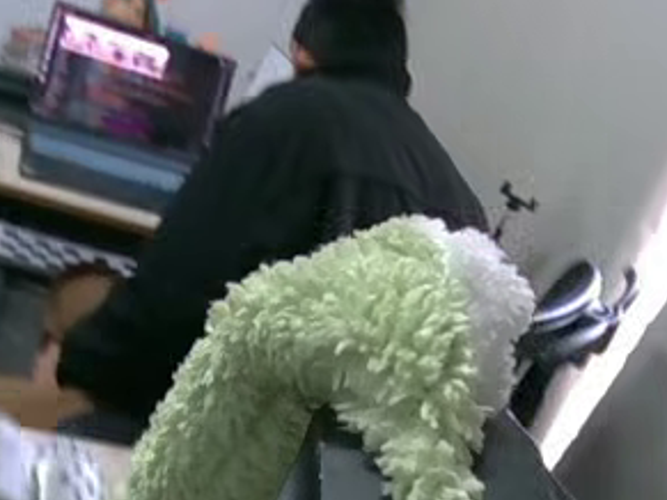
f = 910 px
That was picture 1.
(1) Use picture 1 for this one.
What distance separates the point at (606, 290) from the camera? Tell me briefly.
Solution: Somewhere near 1.060 m.
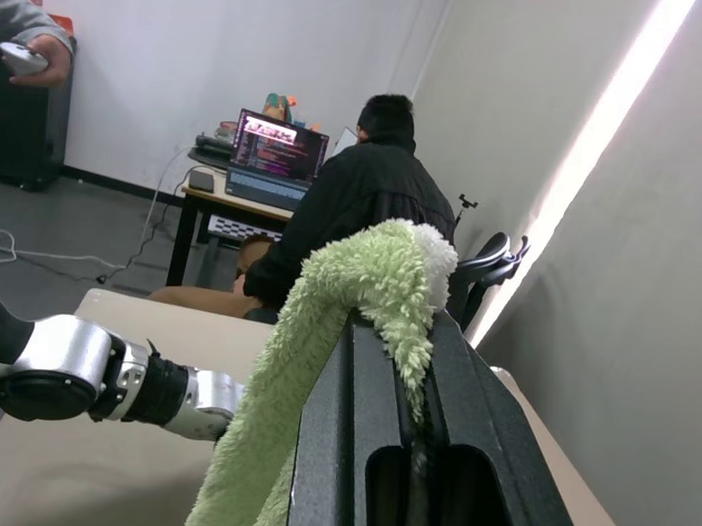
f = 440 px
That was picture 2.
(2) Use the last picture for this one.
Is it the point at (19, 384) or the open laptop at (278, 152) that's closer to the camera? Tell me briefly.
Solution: The point at (19, 384) is nearer the lens.
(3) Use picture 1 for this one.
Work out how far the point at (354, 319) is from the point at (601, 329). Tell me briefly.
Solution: It's about 0.886 m.
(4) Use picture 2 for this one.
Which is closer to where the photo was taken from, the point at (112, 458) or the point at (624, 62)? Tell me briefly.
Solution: That's the point at (112, 458).
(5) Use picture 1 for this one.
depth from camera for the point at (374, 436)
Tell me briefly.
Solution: Somewhere near 0.078 m.
